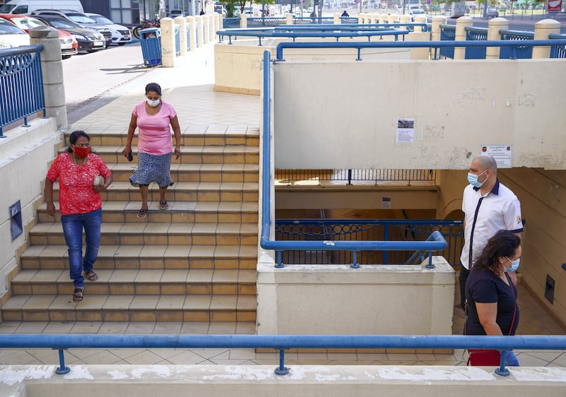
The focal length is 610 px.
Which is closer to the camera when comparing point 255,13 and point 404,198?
point 404,198

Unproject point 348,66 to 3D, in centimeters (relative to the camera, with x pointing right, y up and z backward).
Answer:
(93, 187, -859)

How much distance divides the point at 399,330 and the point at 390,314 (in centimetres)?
20

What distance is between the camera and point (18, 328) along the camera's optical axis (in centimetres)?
652

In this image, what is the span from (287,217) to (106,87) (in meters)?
6.96

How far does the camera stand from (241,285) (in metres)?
6.87

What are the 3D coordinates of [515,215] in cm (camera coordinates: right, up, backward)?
(186, -13, -485)

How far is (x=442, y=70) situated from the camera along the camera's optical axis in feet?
28.1

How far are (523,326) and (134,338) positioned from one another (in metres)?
6.37

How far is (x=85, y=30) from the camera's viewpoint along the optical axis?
26.0 meters

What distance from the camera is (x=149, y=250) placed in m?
7.23

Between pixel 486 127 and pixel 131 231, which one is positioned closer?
pixel 131 231

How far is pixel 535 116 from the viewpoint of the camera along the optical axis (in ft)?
28.5

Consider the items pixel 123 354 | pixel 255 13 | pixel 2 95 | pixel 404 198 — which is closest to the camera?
pixel 123 354

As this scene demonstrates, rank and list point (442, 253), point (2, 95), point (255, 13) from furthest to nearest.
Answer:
point (255, 13) → point (442, 253) → point (2, 95)

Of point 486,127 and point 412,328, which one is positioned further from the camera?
point 486,127

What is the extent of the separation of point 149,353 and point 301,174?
442 inches

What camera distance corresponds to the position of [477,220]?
496 cm

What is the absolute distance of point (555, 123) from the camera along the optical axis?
8688mm

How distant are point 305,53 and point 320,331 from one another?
9568mm

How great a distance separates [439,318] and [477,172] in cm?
174

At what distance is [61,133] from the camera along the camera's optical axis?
8.59 meters

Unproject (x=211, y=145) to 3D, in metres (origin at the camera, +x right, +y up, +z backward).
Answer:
(-1.04, 0.76, -8.77)
